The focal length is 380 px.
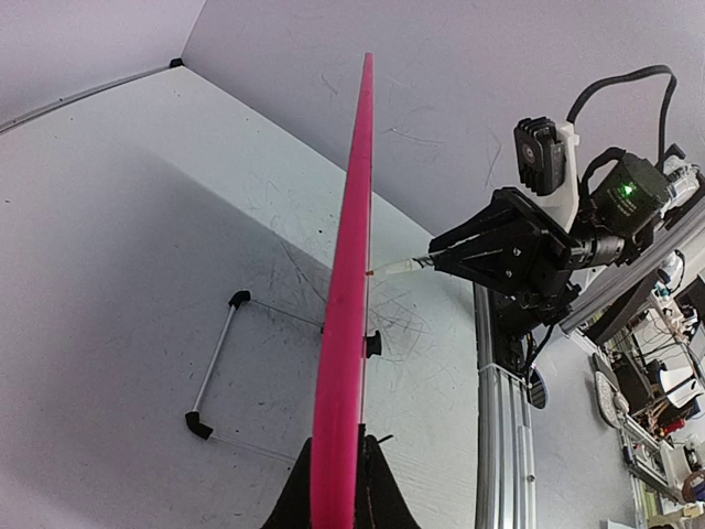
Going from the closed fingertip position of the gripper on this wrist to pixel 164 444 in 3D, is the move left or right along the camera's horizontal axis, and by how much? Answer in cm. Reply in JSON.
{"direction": "left", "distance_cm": 13.6}

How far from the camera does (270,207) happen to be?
1.621 ft

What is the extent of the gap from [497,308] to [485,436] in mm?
263

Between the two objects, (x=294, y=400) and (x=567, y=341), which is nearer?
(x=294, y=400)

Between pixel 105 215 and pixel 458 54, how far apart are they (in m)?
0.581

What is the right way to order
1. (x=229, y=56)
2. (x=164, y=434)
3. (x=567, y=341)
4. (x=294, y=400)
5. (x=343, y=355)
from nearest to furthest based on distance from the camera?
(x=343, y=355) < (x=164, y=434) < (x=294, y=400) < (x=229, y=56) < (x=567, y=341)

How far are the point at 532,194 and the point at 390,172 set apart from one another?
0.451m

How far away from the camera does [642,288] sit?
1.007 meters

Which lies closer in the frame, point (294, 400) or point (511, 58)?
point (294, 400)

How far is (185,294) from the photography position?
0.337 meters

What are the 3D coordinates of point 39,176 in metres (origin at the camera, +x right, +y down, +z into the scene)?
(-0.327, -0.087, 0.306)

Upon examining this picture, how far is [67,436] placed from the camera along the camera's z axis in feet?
0.645

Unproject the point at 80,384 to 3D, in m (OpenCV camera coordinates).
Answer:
(-0.200, 0.096, 0.227)

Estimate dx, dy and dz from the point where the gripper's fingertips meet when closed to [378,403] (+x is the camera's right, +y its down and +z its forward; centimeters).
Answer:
(3.8, 10.6, 29.0)

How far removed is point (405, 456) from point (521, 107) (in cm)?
58.1

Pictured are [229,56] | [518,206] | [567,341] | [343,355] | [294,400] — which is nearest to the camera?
[343,355]

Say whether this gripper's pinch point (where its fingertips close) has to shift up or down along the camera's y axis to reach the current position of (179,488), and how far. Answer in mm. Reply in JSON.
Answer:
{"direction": "down", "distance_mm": 118}

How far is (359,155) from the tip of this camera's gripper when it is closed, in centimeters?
8.4

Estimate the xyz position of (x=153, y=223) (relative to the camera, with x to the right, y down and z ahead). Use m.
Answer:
(-0.203, -0.037, 0.366)

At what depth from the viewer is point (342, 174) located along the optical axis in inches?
26.30

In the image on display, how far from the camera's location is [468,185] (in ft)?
2.240

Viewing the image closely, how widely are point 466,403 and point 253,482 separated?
311 millimetres

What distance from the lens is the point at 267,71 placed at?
64.1 centimetres

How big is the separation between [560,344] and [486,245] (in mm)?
644

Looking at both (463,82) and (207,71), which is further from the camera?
(207,71)

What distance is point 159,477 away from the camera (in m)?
0.219

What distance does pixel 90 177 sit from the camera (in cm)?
34.9
